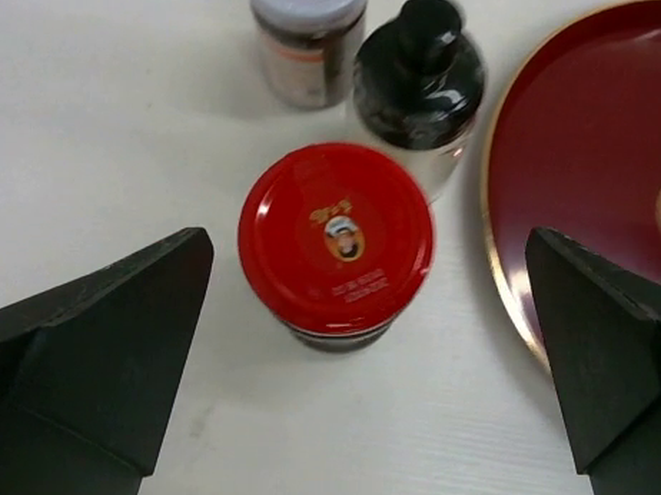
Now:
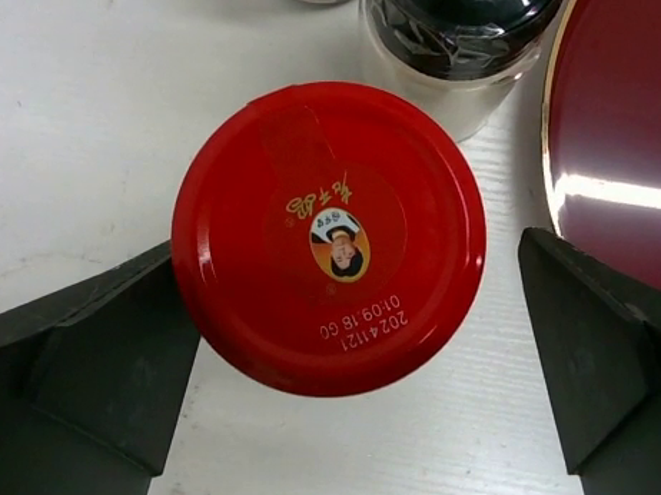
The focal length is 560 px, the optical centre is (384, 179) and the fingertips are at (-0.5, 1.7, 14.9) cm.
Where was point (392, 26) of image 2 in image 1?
[371, 114]
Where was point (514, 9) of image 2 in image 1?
[451, 102]
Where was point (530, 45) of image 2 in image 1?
[465, 125]
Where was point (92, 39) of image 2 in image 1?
[133, 130]
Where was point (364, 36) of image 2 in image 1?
[349, 124]
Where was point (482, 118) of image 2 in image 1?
[437, 187]
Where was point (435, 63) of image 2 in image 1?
[401, 138]
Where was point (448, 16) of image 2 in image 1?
[408, 107]
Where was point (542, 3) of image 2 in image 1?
[469, 98]
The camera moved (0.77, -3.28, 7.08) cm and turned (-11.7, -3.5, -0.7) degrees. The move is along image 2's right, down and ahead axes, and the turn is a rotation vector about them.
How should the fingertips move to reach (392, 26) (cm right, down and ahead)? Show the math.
Same point in image 1: (371, 114)
Lens distortion: small
With the camera's turn undone = (371, 114) rotated by (11.7, 3.5, 0.7) degrees = (407, -6)
Parallax in y = -6 - 26 = -32 px
Pixels from centre = -6 - 179 = -185 px
Depth = (focal length * move down - pixels from centre * move ahead) / parallax = (560 * (-3.28) - (-185) * 7.08) / (-32) = (-1836.8 - (-1309.8)) / (-32) = -527 / (-32) = 16.5 cm
Right of the camera = (x - centre x) * depth / focal length = (392 - 384) * 16.5 / 560 = 0.2 cm
Down from the camera = (y - centre y) * depth / focal length = (26 - 179) * 16.5 / 560 = -4.5 cm
Offset = (right, down, depth) - fingertips = (0.2, -4.5, 16.5) - (-0.5, 1.7, 14.9) = (0.7, -6.2, 1.6) cm
If I closed now, would that point be between the fingertips? no
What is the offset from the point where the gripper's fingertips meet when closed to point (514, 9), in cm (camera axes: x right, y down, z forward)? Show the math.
Same point in image 1: (451, 102)
Lens distortion: small
With the camera's turn undone = (451, 102) rotated by (11.7, 3.5, 0.7) degrees = (492, -20)
Parallax in y = -20 - 9 = -29 px
Pixels from centre = -20 - 179 = -199 px
Depth = (focal length * move down - pixels from centre * move ahead) / parallax = (560 * (-3.28) - (-199) * 7.08) / (-29) = (-1836.8 - (-1408.92)) / (-29) = -427.88 / (-29) = 14.8 cm
Right of the camera = (x - centre x) * depth / focal length = (514 - 384) * 14.8 / 560 = 3.4 cm
Down from the camera = (y - centre y) * depth / focal length = (9 - 179) * 14.8 / 560 = -4.5 cm
Offset = (right, down, depth) - fingertips = (3.4, -4.5, 14.8) - (-0.5, 1.7, 14.9) = (3.9, -6.2, -0.1) cm
If I closed now, would that point be between the fingertips? no
